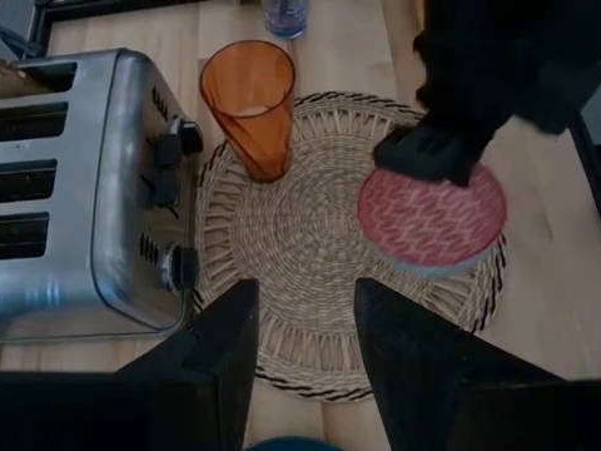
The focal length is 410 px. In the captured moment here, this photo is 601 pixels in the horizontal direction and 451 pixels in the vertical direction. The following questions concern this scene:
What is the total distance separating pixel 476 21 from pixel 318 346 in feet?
1.071

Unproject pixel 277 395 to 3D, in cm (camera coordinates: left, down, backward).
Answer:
(2.5, 17.9, -42.4)

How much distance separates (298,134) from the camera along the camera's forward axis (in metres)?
0.538

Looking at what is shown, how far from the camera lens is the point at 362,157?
519mm

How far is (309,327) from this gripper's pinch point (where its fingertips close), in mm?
349

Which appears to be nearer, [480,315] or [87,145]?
[87,145]

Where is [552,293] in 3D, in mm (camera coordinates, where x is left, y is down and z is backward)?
(-275, 75, -456)

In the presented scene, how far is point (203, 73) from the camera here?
15.11 inches

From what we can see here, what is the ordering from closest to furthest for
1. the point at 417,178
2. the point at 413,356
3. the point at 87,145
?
the point at 413,356 → the point at 417,178 → the point at 87,145

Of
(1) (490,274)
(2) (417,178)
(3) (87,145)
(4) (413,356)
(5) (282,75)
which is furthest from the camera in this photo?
(1) (490,274)

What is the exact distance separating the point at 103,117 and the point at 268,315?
0.856 ft

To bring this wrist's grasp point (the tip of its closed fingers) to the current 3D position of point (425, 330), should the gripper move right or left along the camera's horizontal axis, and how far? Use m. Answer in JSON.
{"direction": "right", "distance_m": 0.019}

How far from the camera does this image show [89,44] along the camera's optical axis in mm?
613

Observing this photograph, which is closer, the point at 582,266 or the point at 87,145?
the point at 87,145

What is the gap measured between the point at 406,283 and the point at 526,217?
0.168 metres

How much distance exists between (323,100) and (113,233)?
34.5cm

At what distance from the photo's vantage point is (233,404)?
7.2 centimetres

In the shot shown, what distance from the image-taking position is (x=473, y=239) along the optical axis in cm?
32.8

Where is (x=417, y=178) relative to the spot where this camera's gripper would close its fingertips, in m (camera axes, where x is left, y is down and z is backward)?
(-0.079, -0.053, -0.183)

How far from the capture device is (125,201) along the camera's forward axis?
32.4 cm

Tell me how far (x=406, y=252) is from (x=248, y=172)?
0.233 meters

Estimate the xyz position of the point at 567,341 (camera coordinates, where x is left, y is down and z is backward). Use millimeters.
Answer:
(-280, 122, -438)

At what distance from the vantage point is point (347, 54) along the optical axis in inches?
23.09

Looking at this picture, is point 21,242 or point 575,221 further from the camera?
point 575,221

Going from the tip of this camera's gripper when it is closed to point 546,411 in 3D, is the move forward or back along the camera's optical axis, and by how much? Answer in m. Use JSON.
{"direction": "back", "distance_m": 0.066}

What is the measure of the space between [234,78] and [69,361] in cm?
36.6

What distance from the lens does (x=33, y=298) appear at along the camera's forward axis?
304mm
